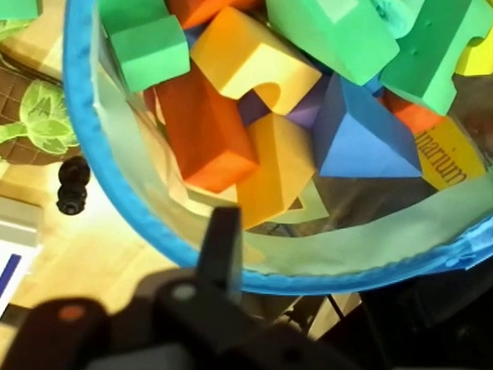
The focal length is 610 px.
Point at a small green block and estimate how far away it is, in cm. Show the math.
Position in the image: (151, 52)
Opposite edges: (120, 65), (186, 41)
Size in pixels = √((186 − 120)² + (65 − 41)²) = 70 px
Actual size ≈ 3.8 cm
Depth = focal length × actual size ÷ size in pixels = 610 × 3.8 ÷ 70 = 33.1 cm
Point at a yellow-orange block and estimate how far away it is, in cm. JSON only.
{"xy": [248, 60], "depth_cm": 34.9}
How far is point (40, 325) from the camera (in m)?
0.102
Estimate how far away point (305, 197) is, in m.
0.455
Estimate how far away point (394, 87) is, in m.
0.420
